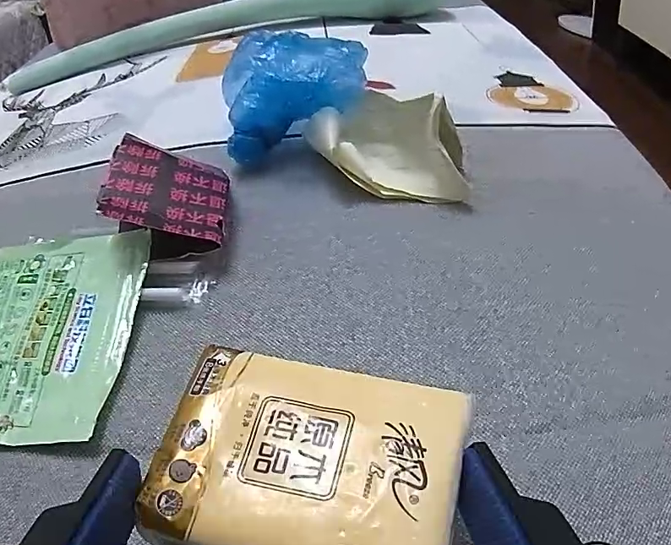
Question: What distance is the grey woven tablecloth at column 467, row 297 from the camera at?
Answer: 18.8 cm

Question: What distance is the yellow plastic-wrapped tissue pack at column 322, row 482 from the camera at?
Answer: 10.5 cm

Question: What distance is the spot at pixel column 46, row 472 from the camera at?
Answer: 14.1 cm

Question: What distance is the spot at pixel column 243, row 468 from the camera at?
Answer: 10.8 cm

